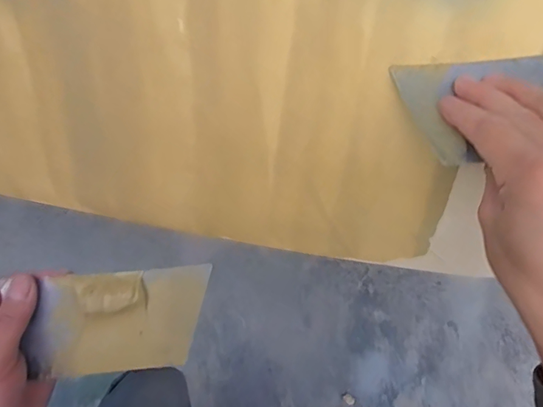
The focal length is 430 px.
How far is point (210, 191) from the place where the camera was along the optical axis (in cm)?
35.6

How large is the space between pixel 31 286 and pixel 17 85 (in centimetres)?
15.0

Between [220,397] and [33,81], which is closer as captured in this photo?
[33,81]

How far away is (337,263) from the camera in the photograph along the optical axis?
1091 millimetres

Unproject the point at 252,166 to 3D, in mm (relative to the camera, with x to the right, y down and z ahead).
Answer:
(-14, -28, 331)

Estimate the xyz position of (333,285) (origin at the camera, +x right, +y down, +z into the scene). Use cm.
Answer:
(15.5, 20.3, 106.9)

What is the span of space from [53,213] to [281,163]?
108.5cm

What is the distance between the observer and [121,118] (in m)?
0.34

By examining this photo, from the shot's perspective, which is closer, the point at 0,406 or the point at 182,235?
the point at 0,406

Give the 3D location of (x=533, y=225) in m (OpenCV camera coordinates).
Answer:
(0.124, 0.011, 0.197)

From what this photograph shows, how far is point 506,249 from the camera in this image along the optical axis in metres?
0.22

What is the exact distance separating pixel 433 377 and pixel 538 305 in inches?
33.12

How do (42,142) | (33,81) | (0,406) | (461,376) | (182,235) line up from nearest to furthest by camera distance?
(0,406) < (33,81) < (42,142) < (461,376) < (182,235)

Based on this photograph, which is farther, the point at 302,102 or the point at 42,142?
the point at 42,142

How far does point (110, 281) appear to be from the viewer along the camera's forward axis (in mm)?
311

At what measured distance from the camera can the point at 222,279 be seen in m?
1.13

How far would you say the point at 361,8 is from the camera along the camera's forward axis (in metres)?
0.26

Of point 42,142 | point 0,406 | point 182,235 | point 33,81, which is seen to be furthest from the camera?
point 182,235

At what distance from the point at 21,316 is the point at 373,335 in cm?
83.2

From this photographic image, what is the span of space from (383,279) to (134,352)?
2.757ft

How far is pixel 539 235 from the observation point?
197 mm

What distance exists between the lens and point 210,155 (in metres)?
0.34

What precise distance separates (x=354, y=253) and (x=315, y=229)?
0.04m
